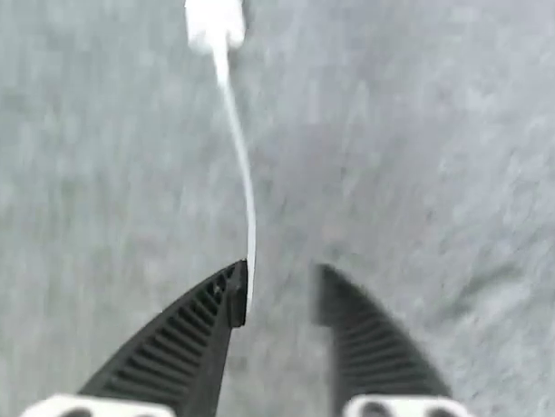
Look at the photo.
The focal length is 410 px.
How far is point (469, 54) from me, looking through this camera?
8.5 inches
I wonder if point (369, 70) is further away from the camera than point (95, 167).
Yes
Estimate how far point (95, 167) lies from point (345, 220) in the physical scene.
4.6 inches
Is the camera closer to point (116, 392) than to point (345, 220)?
Yes
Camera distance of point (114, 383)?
3.3 inches
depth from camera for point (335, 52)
7.8 inches
